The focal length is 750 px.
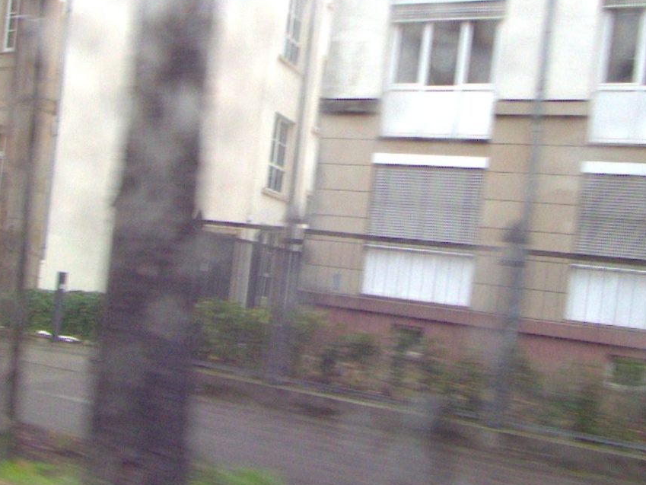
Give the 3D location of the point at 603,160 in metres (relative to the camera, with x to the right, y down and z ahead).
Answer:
(4.69, -1.30, 13.01)

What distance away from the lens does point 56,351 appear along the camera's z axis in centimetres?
1262

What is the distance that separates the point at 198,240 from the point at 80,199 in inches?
631

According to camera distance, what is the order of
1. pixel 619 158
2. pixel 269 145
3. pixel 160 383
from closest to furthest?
pixel 160 383, pixel 619 158, pixel 269 145

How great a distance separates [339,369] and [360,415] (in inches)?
37.0

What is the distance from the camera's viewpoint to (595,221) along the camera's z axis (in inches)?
511

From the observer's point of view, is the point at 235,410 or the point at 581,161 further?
the point at 581,161

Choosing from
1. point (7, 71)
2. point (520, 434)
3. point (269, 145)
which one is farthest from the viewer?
point (269, 145)

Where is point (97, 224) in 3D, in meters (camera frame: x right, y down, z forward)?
(-6.11, -0.45, 20.05)

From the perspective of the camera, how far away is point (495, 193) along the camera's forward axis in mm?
13644

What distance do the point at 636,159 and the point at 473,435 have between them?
23.9 ft

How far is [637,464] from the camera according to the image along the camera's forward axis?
691 centimetres

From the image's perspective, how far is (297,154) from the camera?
81.2ft

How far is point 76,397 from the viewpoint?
306 inches

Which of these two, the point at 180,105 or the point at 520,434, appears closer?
the point at 180,105

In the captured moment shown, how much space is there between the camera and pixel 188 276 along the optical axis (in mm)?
4266

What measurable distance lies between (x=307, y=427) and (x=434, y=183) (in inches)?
293

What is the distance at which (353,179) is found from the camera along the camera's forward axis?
1473 cm

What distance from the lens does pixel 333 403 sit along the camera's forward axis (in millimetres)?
8072

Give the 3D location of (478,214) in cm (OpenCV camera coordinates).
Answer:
(278, -47, 1377)

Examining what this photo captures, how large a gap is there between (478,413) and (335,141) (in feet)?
25.8

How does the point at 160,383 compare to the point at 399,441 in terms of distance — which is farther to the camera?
the point at 399,441

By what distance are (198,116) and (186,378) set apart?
57.9 inches
